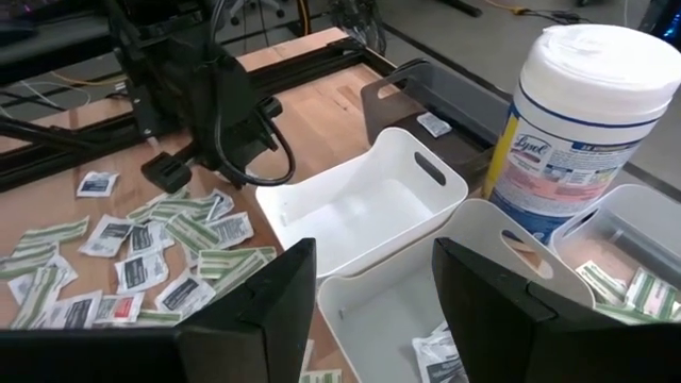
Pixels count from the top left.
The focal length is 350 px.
Input: the spot at (43,72) vs the spot at (410,315), which is further away
Output: the spot at (43,72)
Input: the spot at (381,334) vs the spot at (438,72), which is further away
Output: the spot at (438,72)
Input: the spot at (403,104) vs the spot at (205,137), which is further away
Output: the spot at (403,104)
Input: distance from camera to the spot at (201,101)? I need it in inches.
Output: 11.5 inches
Input: Checking: how far is the spot at (403,104) from the spot at (438,72)? I need it in inches.
Output: 2.9 inches
